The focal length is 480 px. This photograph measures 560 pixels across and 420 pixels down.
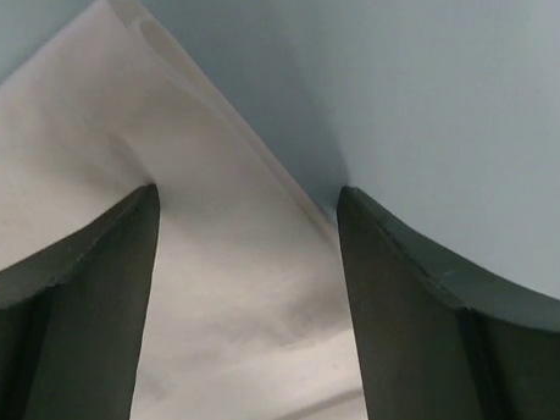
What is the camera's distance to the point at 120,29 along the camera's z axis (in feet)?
0.391

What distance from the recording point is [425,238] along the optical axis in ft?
0.345

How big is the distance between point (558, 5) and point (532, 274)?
0.265ft

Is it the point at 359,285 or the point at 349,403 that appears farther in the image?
the point at 349,403

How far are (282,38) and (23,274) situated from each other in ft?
0.271

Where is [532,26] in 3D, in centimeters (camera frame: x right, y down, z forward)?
(6.3, -4.6, 12.3)

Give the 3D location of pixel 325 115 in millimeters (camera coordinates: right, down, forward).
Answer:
(12, -26, 132)

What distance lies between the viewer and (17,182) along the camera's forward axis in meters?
0.138

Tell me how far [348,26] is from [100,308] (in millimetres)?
89

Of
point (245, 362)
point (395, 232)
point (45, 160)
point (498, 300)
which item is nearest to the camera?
point (498, 300)

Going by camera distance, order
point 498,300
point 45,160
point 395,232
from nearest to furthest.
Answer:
point 498,300 < point 395,232 < point 45,160

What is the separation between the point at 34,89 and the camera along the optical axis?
12.5 centimetres

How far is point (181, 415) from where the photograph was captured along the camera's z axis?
0.611ft

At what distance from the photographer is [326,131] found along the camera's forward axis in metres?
0.134

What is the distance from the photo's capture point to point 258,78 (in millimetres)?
126

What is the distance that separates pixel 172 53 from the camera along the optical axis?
12.3cm

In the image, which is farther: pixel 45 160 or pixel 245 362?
pixel 245 362

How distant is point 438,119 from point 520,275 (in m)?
0.062

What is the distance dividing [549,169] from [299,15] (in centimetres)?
8.4

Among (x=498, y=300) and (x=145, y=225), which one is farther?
(x=145, y=225)

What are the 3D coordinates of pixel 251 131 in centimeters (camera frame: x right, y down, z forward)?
(-0.8, -2.2, 13.3)

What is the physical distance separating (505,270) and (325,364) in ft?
0.226

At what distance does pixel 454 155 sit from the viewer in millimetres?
138
